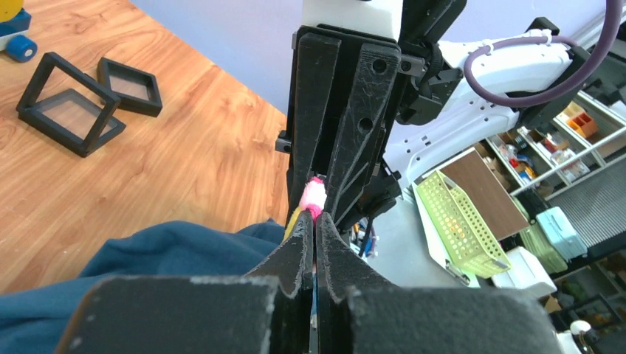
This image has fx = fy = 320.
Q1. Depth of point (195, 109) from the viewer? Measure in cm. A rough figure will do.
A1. 51

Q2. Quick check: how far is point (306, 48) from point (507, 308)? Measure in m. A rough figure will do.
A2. 0.16

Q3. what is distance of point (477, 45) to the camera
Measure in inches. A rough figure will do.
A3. 14

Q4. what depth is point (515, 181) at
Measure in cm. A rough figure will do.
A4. 416

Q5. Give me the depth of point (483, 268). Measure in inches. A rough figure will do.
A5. 32

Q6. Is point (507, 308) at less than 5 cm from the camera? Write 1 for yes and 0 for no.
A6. 1

